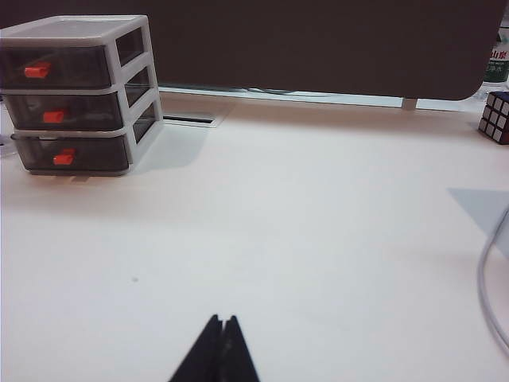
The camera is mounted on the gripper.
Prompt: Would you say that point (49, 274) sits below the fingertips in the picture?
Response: No.

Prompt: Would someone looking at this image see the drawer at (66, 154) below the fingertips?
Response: No.

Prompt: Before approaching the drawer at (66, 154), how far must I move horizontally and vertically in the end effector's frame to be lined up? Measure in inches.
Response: Move the gripper 8.8in to the left and 4.2in down.

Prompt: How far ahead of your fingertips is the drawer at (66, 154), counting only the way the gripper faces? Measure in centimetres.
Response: Still 31.8cm.

